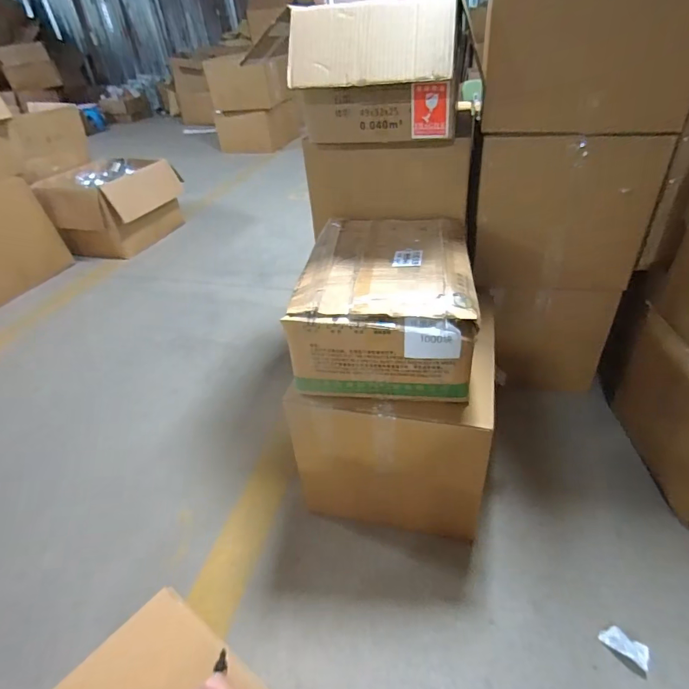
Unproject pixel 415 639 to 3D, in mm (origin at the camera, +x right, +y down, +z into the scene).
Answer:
(150, 612, 872)

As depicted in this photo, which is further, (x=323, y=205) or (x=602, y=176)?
(x=323, y=205)

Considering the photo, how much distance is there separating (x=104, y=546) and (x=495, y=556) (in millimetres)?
973

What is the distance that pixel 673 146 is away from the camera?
3.022 feet

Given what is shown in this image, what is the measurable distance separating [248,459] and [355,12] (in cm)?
129.0

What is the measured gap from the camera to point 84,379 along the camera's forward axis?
5.674ft

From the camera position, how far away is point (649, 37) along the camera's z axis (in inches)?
31.87

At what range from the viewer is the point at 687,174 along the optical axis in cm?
94.7

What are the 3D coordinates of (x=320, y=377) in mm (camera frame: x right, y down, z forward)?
(-44, 66, 854)

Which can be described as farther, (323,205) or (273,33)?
(323,205)

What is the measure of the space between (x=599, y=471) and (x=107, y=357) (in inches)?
70.70

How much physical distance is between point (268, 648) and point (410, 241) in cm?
91.4

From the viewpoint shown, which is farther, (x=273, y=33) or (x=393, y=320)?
(x=273, y=33)

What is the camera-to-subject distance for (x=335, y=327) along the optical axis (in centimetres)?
77.6

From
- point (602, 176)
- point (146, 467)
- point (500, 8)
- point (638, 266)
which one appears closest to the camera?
point (500, 8)

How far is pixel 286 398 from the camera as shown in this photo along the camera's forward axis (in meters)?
0.91

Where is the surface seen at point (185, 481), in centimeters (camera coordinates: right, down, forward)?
(-48.6, 42.6, 136.5)

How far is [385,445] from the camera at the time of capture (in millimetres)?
912

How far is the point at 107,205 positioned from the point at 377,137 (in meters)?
2.12

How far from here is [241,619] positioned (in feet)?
2.96

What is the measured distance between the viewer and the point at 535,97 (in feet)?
3.08

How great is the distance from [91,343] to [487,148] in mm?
1684

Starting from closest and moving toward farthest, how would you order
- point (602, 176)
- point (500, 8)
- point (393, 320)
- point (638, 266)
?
point (393, 320)
point (500, 8)
point (602, 176)
point (638, 266)
